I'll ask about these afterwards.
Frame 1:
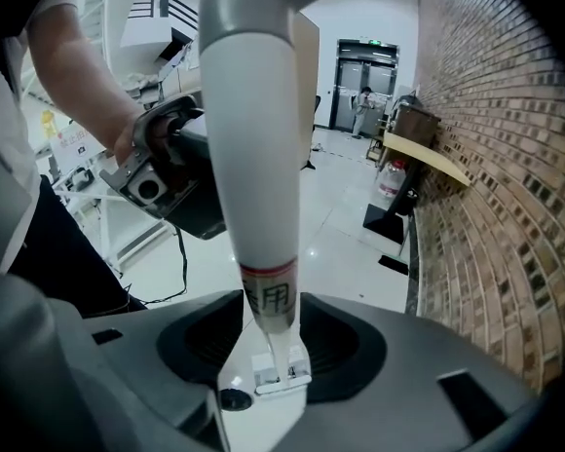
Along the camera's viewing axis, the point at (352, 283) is 84.6 centimeters out.
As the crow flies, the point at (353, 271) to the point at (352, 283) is 9.2 centimeters.
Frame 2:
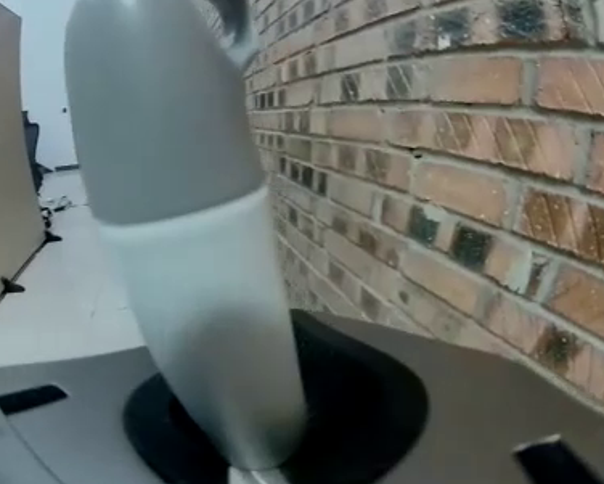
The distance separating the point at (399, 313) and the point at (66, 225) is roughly 260.4 centimeters.
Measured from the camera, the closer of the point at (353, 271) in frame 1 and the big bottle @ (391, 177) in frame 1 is the point at (353, 271) in frame 1.
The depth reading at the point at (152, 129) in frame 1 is 8.0 centimeters.
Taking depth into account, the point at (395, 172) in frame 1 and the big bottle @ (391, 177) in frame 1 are 6.6 centimeters apart.
